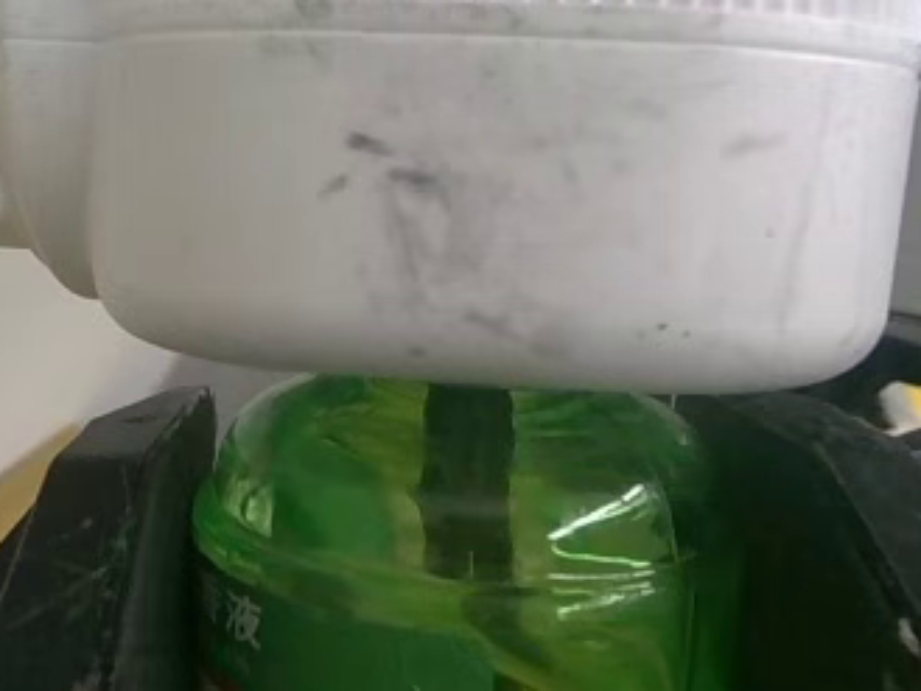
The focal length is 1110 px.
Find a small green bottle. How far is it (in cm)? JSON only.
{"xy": [468, 591], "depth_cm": 6.9}
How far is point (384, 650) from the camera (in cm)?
6.9
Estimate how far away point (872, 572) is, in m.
0.064
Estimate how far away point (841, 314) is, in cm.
6.1
